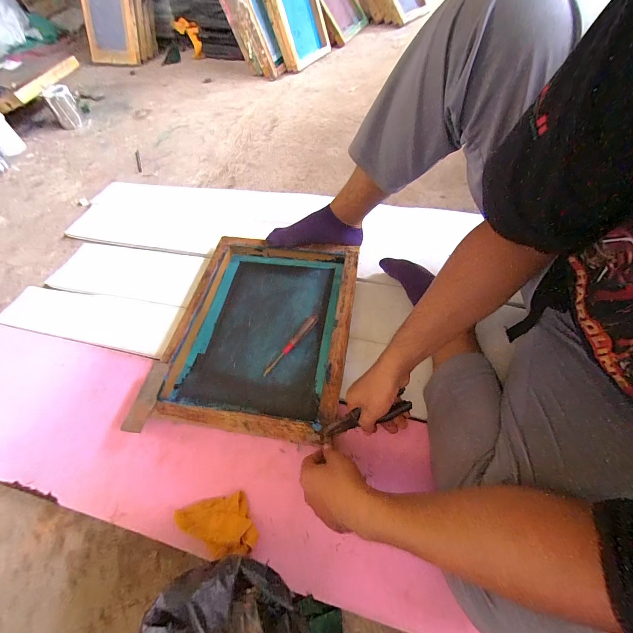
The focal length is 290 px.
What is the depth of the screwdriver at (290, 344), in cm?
61.0
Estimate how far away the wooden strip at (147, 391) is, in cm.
53.0
